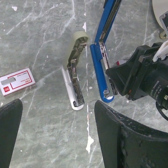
Query: Planning a pinch grasp on the small red-and-white box located at <16, 81>: how wide is it (cm)? Format: JSON
Result: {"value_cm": 3.7}
Query: Roughly how long would you say the small red-and-white box located at <16, 81> is (cm)? Format: JSON
Result: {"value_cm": 6.7}
Query: hey which is further back, the small red-and-white box located at <16, 81> or the blue stapler located at <97, 69>
Format: JSON
Result: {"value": "blue stapler"}
Query: Tell me how far it is between the small red-and-white box located at <16, 81> and the blue stapler located at <97, 69>. Report lengths in cm. Format: JSON
Result: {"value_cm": 19.7}
